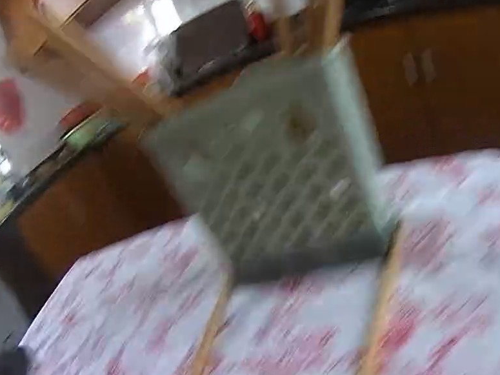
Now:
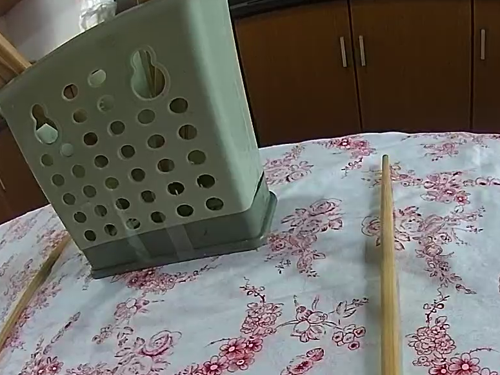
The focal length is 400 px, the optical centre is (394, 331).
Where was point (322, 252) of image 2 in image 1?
[445, 260]
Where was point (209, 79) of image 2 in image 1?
[349, 127]
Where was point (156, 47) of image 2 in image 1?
[302, 101]
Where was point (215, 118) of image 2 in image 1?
[356, 157]
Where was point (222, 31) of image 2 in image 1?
[348, 84]
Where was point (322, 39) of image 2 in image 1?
[387, 56]
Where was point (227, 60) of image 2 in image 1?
[355, 109]
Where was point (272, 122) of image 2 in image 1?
hidden
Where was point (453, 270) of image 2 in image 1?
out of view
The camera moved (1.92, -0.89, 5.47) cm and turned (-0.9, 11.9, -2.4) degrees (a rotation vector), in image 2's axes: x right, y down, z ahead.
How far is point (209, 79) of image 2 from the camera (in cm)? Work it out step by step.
In image 1: (349, 127)
Lens distortion: too large to triangulate
Estimated depth ~ 13.2 cm
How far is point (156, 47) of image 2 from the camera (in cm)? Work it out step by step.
In image 1: (302, 101)
Lens distortion: too large to triangulate
Estimated depth ~ 11.1 cm
